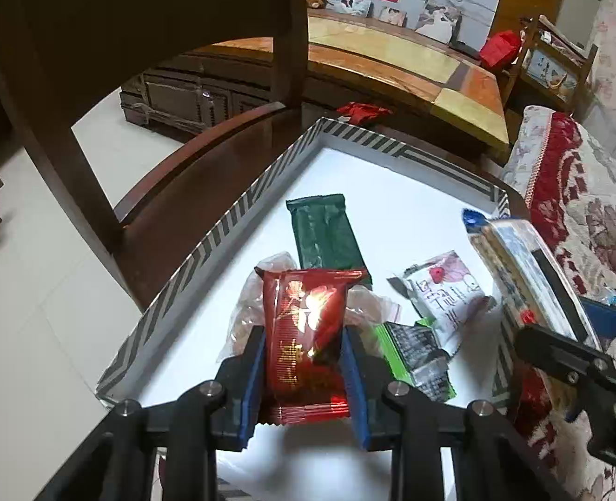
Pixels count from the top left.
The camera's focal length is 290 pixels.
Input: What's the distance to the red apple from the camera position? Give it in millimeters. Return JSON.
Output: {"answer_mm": null}
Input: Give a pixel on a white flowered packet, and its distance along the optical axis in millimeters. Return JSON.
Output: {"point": [441, 289], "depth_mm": 190}
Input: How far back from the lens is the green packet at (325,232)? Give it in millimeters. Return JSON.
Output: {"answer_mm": 227}
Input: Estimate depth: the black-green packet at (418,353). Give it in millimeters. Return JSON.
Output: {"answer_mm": 144}
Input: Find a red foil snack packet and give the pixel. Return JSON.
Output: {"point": [304, 336]}
